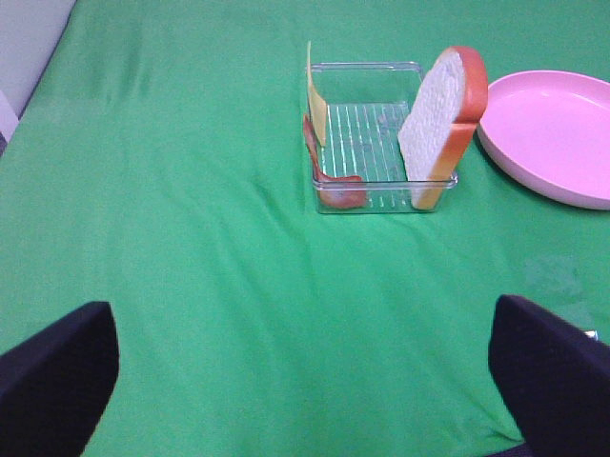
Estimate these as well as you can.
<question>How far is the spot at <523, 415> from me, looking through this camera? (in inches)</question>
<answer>It's 4.2 inches away.</answer>
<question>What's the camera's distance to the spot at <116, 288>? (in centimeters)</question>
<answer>Maybe 40.0 centimeters.</answer>
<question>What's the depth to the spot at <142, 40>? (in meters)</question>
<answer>Maybe 0.644 meters.</answer>
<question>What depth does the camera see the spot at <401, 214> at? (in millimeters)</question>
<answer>I'd say 459 millimeters.</answer>
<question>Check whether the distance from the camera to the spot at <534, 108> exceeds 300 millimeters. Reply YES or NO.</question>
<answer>YES</answer>
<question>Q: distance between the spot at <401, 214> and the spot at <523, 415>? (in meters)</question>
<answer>I get 0.358 meters.</answer>
